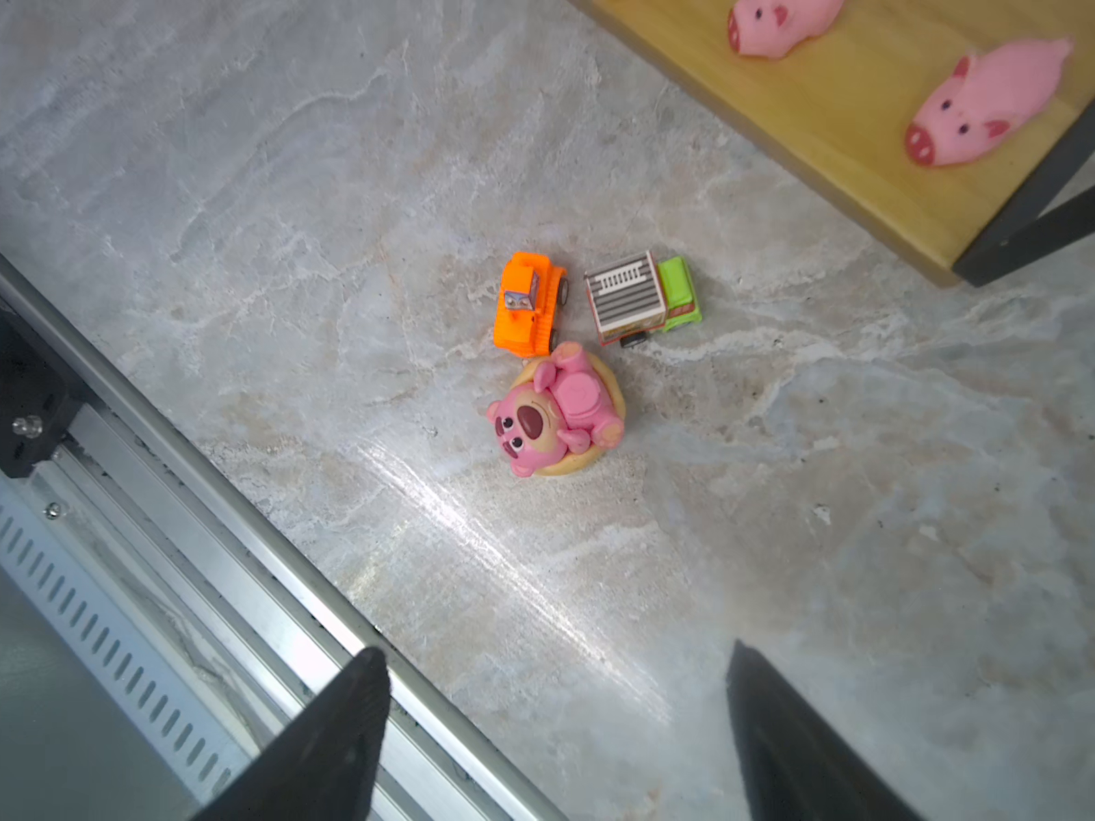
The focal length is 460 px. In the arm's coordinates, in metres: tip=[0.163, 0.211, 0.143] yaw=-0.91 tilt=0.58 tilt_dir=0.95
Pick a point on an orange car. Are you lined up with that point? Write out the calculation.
Orange car: at (530, 305)
Going straight down, the gripper lands at: (604, 546)
Offset right in the picture ≈ -0.029 m
Offset up in the picture ≈ 0.104 m
Picture right, in the arm's axes = (cos(yaw), sin(yaw)) = (cos(-0.91), sin(-0.91)) = (0.614, -0.790)
Picture up, in the arm's axes = (-sin(yaw), cos(yaw)) = (0.790, 0.614)
Move = offset right * picture right + offset up * picture up = -0.029 * (0.614, -0.790) + 0.104 * (0.790, 0.614) = (0.064, 0.087) m
Target = tip + move = (0.163, 0.211) + (0.064, 0.087) = (0.227, 0.298) m
Distance to move = sqrt(0.064^2 + 0.087^2) = 0.108 m
Lined up (within 0.02 m)? 0.108 >= 0.02, so no
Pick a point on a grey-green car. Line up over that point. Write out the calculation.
Grey-green car: at (639, 298)
Going straight down, the gripper lands at: (604, 546)
Offset right in the picture ≈ 0.019 m
Offset up in the picture ≈ 0.101 m
Picture right, in the arm's axes = (cos(yaw), sin(yaw)) = (cos(-0.91), sin(-0.91)) = (0.614, -0.790)
Picture up, in the arm's axes = (-sin(yaw), cos(yaw)) = (0.790, 0.614)
Move = offset right * picture right + offset up * picture up = 0.019 * (0.614, -0.790) + 0.101 * (0.790, 0.614) = (0.091, 0.047) m
Target = tip + move = (0.163, 0.211) + (0.091, 0.047) = (0.254, 0.258) m
Distance to move = sqrt(0.091^2 + 0.047^2) = 0.102 m
Lined up before moving (within 0.02 m)? 0.102 >= 0.02, so no
